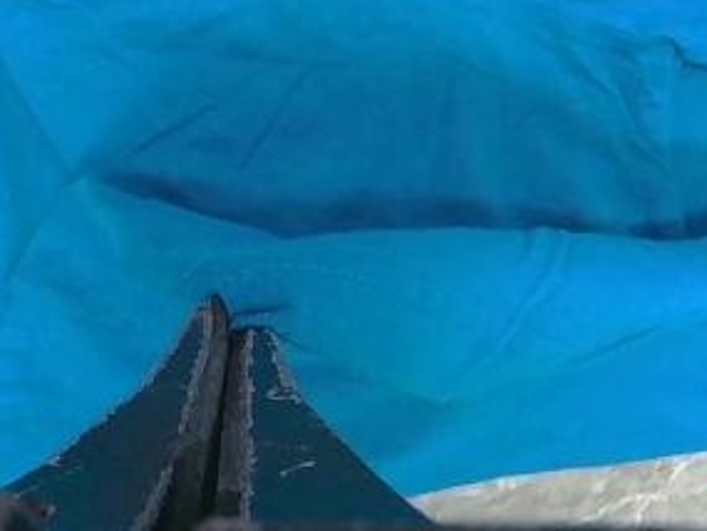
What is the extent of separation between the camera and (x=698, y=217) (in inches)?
13.18

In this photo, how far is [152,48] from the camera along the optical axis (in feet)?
0.906

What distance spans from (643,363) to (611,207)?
2.14 inches

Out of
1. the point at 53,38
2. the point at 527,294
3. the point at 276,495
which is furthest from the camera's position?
the point at 527,294

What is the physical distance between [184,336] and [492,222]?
0.640 feet

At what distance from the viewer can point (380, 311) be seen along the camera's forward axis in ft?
0.917

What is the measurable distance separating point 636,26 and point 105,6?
165 millimetres

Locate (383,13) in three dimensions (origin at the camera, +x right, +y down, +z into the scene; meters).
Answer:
(0.009, -0.076, 0.291)

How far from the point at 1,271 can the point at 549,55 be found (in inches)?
7.12

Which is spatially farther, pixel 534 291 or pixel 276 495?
pixel 534 291

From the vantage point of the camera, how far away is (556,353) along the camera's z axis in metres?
0.309

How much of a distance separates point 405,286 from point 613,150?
0.090 meters

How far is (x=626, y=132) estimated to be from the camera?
320 mm

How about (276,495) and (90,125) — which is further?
(90,125)

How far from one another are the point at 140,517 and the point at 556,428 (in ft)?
0.907

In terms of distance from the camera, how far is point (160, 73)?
27.9 centimetres

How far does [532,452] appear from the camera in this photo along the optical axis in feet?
1.097

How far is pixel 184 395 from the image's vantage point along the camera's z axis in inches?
4.16

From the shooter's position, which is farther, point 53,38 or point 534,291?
point 534,291

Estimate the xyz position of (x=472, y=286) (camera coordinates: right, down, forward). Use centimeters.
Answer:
(3.4, 0.6, 28.7)

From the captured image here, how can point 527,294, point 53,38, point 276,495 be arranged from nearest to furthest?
point 276,495, point 53,38, point 527,294

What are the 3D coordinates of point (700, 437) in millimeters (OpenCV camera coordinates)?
(119, 59, 349)

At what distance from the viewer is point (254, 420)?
0.328 feet
